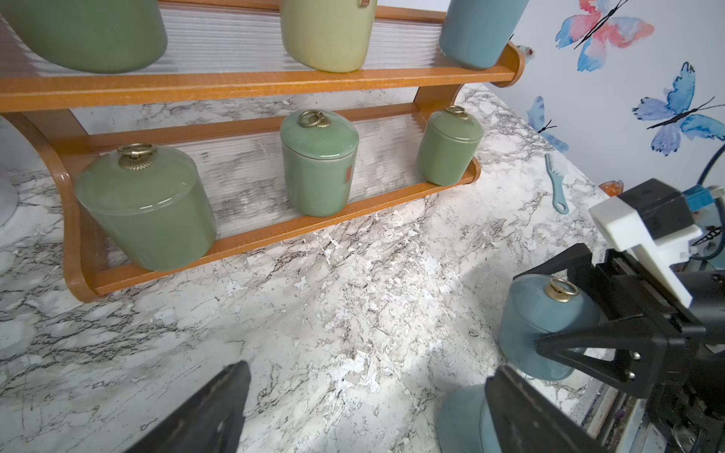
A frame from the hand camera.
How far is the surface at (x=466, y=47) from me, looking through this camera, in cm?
Around 27.3 cm.
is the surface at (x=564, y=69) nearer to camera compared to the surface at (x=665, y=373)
Nope.
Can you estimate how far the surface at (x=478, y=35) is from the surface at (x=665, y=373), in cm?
Around 31.0 cm.
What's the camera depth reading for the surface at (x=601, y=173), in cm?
Around 57.9 cm.
